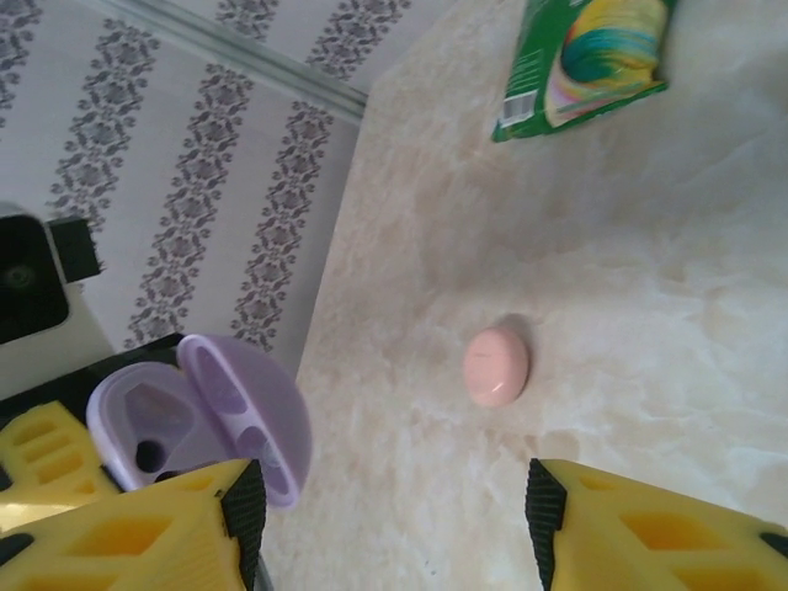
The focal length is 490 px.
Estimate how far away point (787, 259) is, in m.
0.178
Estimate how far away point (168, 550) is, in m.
0.061
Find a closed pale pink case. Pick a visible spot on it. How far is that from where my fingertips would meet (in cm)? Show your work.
Where the fingertips would meet: at (397, 483), depth ≈ 9.3 cm
Closed pale pink case: at (496, 366), depth ≈ 28.2 cm
Ahead = object depth - fingertip depth = 28.2 - 9.3 = 18.9 cm
Right of the fingertips ≈ 5.9 cm
Down from the fingertips ≈ 0.3 cm
Total distance = √(ahead² + right² + down²) = √(18.9² + 5.9² + 0.3²) = 19.8 cm
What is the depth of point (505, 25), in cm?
42.0
